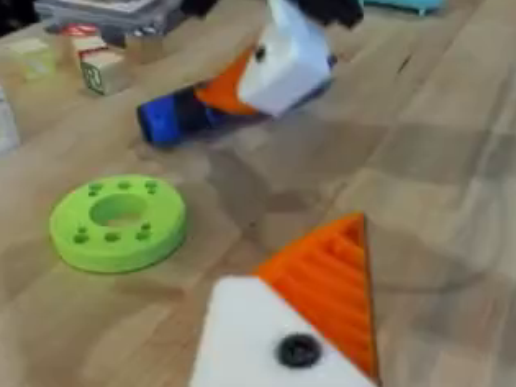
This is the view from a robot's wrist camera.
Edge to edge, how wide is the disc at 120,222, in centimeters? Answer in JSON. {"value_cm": 8.9}
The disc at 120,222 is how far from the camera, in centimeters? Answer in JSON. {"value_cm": 42.2}
